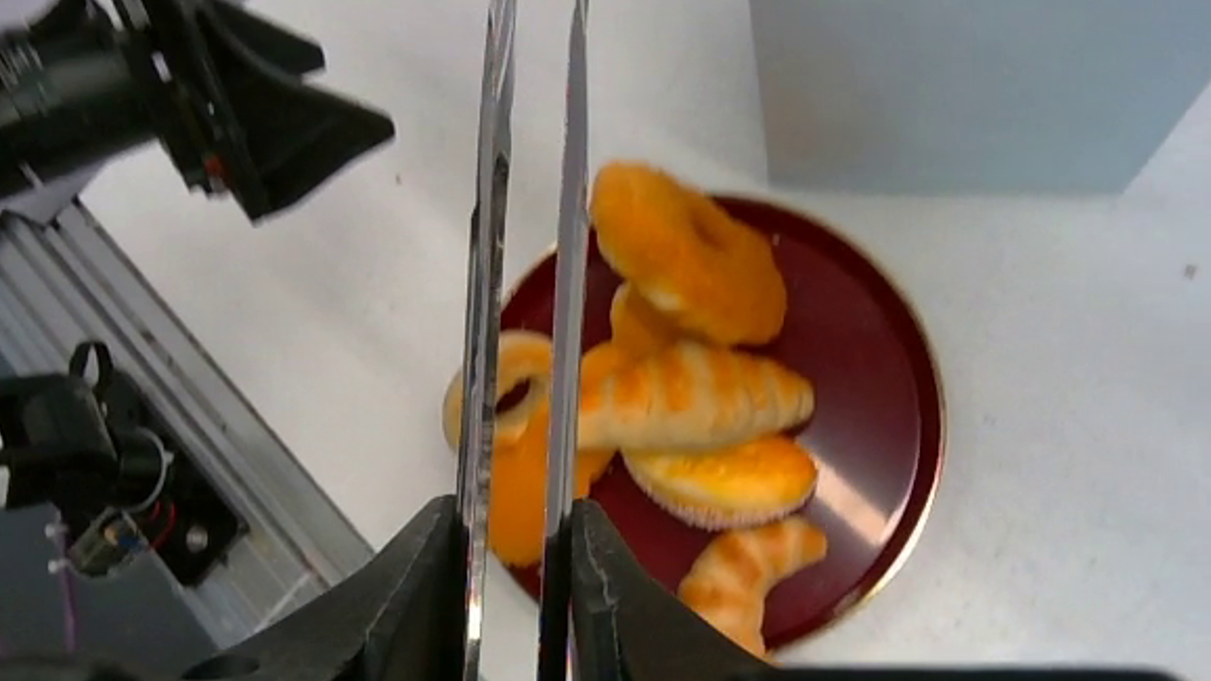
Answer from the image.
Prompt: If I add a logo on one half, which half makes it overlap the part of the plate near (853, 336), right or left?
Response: Right

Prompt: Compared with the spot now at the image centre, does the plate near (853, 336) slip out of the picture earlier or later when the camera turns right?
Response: Later

